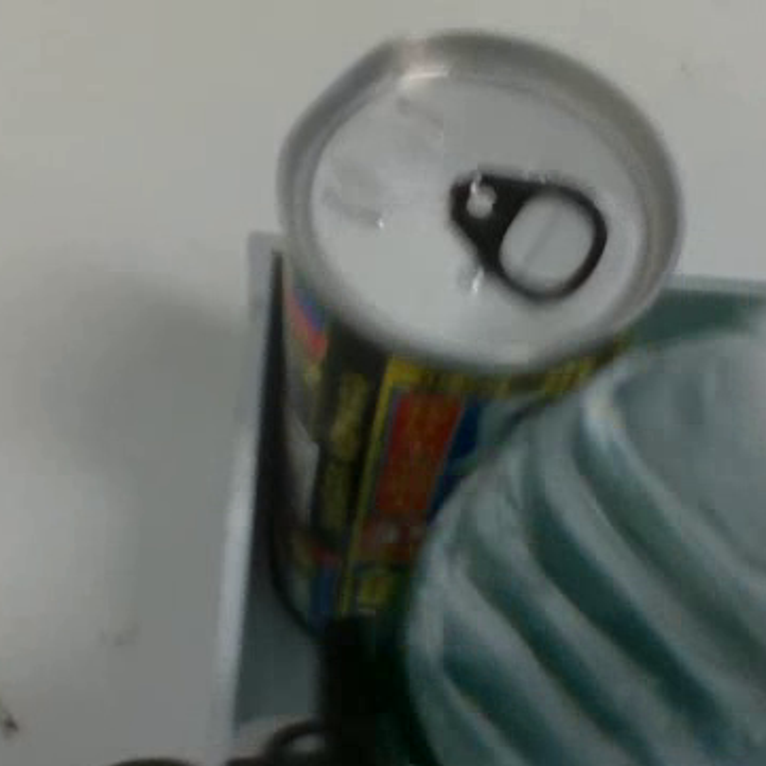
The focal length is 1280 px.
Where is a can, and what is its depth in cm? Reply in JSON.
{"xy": [482, 200], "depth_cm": 16.0}
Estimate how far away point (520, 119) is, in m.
0.163
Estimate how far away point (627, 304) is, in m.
0.164
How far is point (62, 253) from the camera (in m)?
0.320
